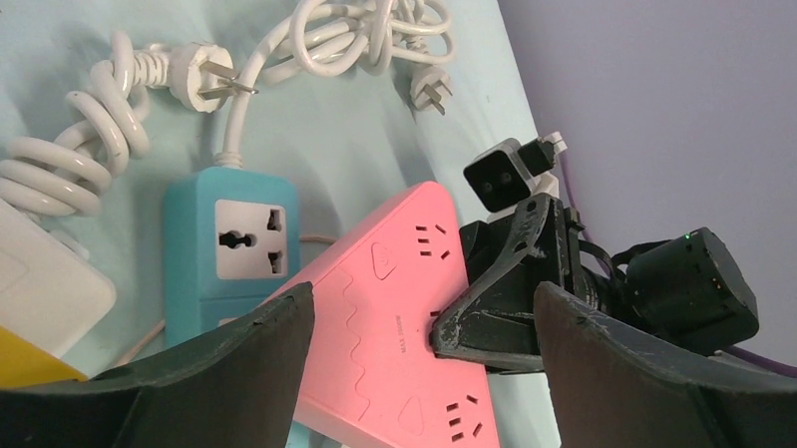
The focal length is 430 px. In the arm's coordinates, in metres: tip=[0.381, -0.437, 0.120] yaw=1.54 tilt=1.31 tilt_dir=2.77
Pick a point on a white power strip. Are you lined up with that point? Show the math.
White power strip: at (45, 271)
Where the gripper would land if it went straight down: (358, 302)
Error right in the picture ≈ -0.088 m
Error up in the picture ≈ 0.005 m
Picture right, in the arm's axes = (cos(yaw), sin(yaw)) = (cos(1.54), sin(1.54)) = (0.031, 1.000)
Picture up, in the arm's axes = (-sin(yaw), cos(yaw)) = (-1.000, 0.031)
Move = error right × picture right + error up × picture up = -0.088 × (0.031, 1.000) + 0.005 × (-1.000, 0.031) = (-0.008, -0.088) m
Goal = tip + move = (0.381, -0.437) + (-0.008, -0.088) = (0.373, -0.525) m
Distance to move = √((-0.008)² + (-0.088)²) = 0.088 m
Lined up (within 0.02 m)? 0.088 ≥ 0.02, so no
